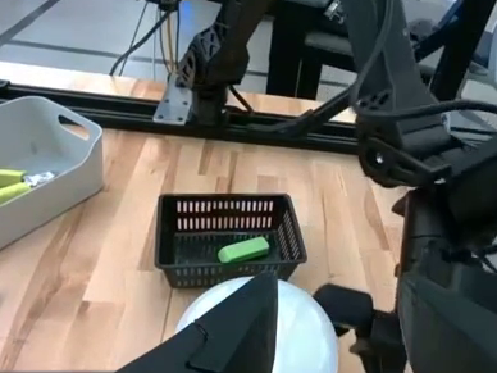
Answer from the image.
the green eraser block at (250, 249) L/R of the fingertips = left
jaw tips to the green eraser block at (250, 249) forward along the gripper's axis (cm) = 34
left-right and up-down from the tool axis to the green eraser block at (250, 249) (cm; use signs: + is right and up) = (-7, -14)
